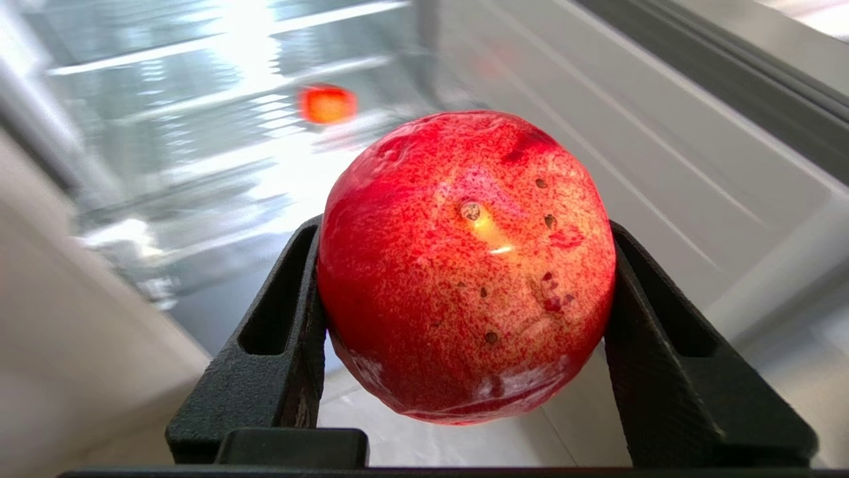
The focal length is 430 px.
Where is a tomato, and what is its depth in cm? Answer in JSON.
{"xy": [326, 104], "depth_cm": 71.7}
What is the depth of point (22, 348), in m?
0.77
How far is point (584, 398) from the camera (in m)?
1.28
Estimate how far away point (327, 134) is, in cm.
73.6
